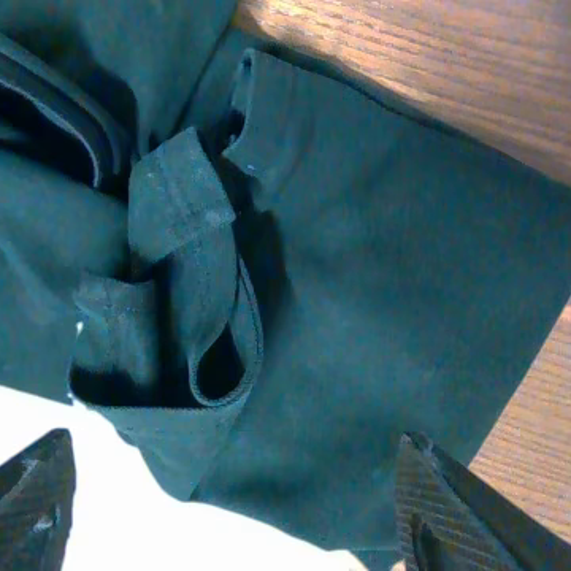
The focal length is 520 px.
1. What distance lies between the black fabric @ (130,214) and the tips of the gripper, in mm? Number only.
133
